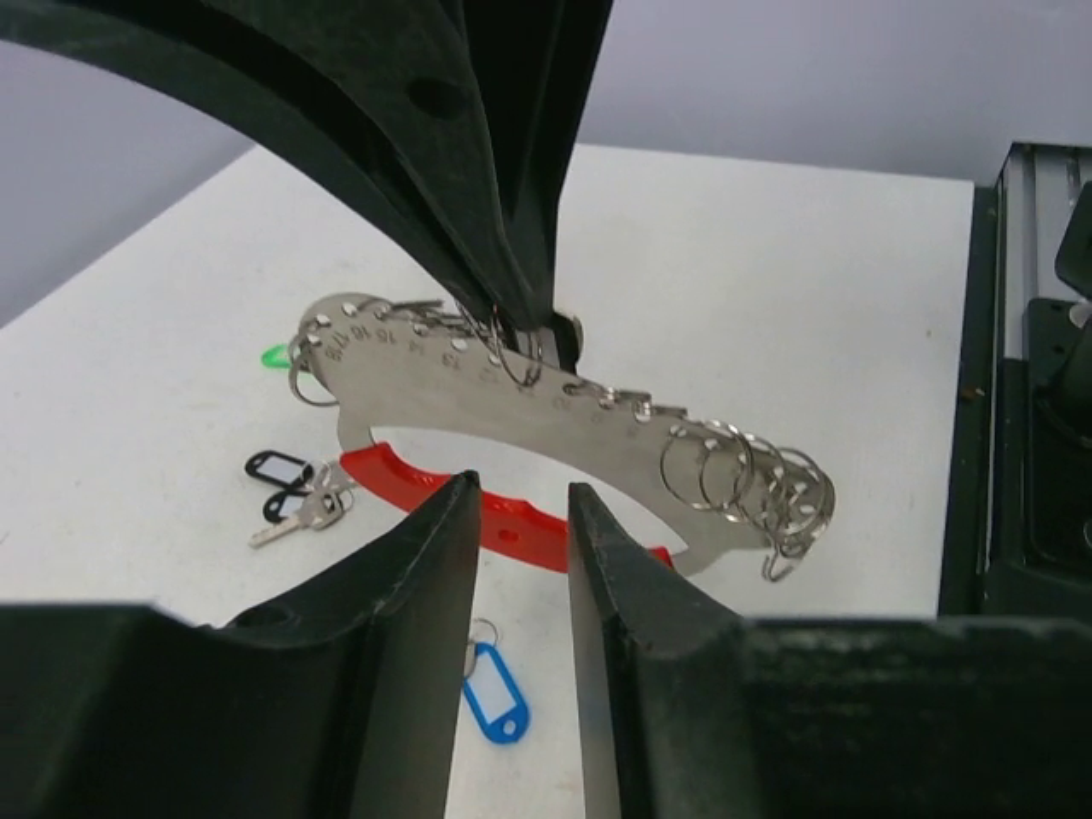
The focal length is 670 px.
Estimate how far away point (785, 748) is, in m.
0.030
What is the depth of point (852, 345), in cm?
41.9
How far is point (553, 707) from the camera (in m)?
0.293
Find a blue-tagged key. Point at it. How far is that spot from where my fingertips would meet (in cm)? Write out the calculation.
Where the fingertips would meet: pixel (519, 494), depth ≈ 14.9 cm
Blue-tagged key: pixel (495, 698), depth ≈ 29.7 cm
Ahead = object depth - fingertip depth = 29.7 - 14.9 = 14.8 cm
Right of the fingertips ≈ -1.6 cm
Down from the fingertips ≈ 10.8 cm
Total distance = sqrt(ahead^2 + right^2 + down^2) = sqrt(14.8^2 + (-1.6)^2 + 10.8^2) = 18.4 cm
